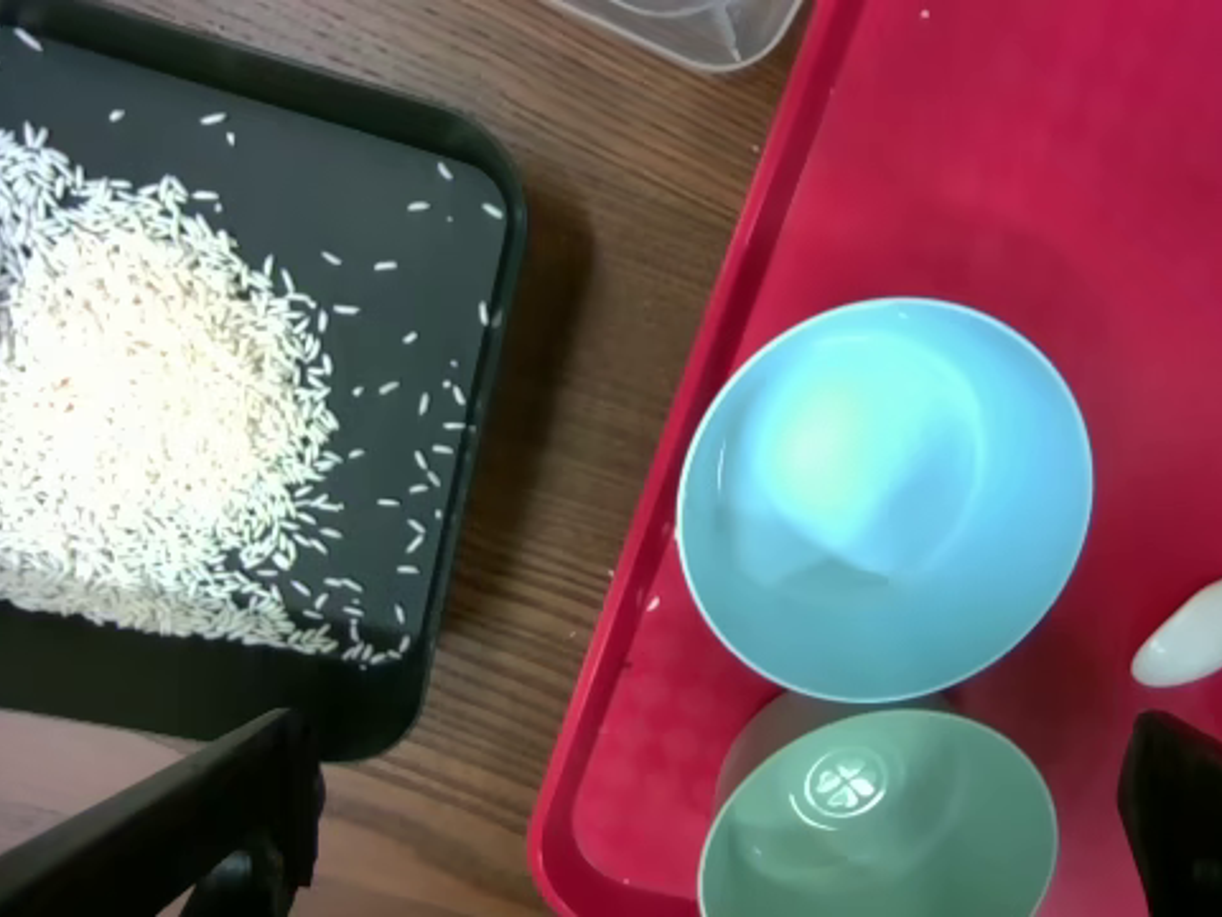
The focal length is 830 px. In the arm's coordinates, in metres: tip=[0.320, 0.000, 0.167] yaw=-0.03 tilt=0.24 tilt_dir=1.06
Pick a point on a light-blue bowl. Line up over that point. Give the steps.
Light-blue bowl: at (887, 482)
Spot straight below the gripper: (663, 442)
Gap right in the image: about 0.076 m
Gap up in the image: about -0.018 m
Image right, in the arm's axes = (cos(yaw), sin(yaw)) = (cos(-0.03), sin(-0.03)) = (1.000, -0.030)
Image up, in the arm's axes = (-sin(yaw), cos(yaw)) = (0.030, 1.000)
Move = gap right * image right + gap up * image up = 0.076 * (1.000, -0.030) + (-0.018) * (0.030, 1.000) = (0.075, -0.020) m
Target = tip + move = (0.320, 0.000) + (0.075, -0.020) = (0.395, -0.020) m
Length of the move = sqrt(0.075^2 + (-0.020)^2) = 0.078 m
Lined up to begin with (within 0.02 m)? 0.078 >= 0.02, so no
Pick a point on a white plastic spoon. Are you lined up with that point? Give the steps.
White plastic spoon: at (1197, 640)
Spot straight below the gripper: (663, 442)
Gap right in the image: about 0.197 m
Gap up in the image: about -0.079 m
Image right, in the arm's axes = (cos(yaw), sin(yaw)) = (cos(-0.03), sin(-0.03)) = (1.000, -0.030)
Image up, in the arm's axes = (-sin(yaw), cos(yaw)) = (0.030, 1.000)
Move = gap right * image right + gap up * image up = 0.197 * (1.000, -0.030) + (-0.079) * (0.030, 1.000) = (0.195, -0.085) m
Target = tip + move = (0.320, 0.000) + (0.195, -0.085) = (0.515, -0.085) m
Length of the move = sqrt(0.195^2 + (-0.085)^2) = 0.213 m
Lined up (within 0.02 m)? 0.213 >= 0.02, so no
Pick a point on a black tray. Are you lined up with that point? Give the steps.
Black tray: at (44, 663)
Spot straight below the gripper: (663, 442)
Gap right in the image: about -0.186 m
Gap up in the image: about -0.066 m
Image right, in the arm's axes = (cos(yaw), sin(yaw)) = (cos(-0.03), sin(-0.03)) = (1.000, -0.030)
Image up, in the arm's axes = (-sin(yaw), cos(yaw)) = (0.030, 1.000)
Move = gap right * image right + gap up * image up = -0.186 * (1.000, -0.030) + (-0.066) * (0.030, 1.000) = (-0.188, -0.060) m
Target = tip + move = (0.320, 0.000) + (-0.188, -0.060) = (0.132, -0.060) m
Length of the move = sqrt((-0.188)^2 + (-0.060)^2) = 0.197 m
Lined up (within 0.02 m)? 0.197 >= 0.02, so no
